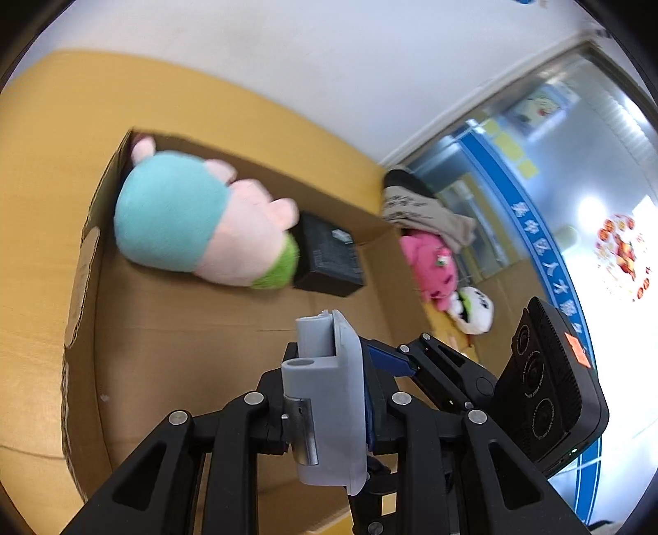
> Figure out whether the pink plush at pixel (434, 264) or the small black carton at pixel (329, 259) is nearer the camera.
the small black carton
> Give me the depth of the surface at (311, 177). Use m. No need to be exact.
~0.52 metres
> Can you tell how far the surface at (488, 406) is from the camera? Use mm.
~125 millimetres
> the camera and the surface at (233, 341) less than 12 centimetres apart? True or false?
false
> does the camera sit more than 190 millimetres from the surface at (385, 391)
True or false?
false
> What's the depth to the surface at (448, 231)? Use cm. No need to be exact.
~63 centimetres
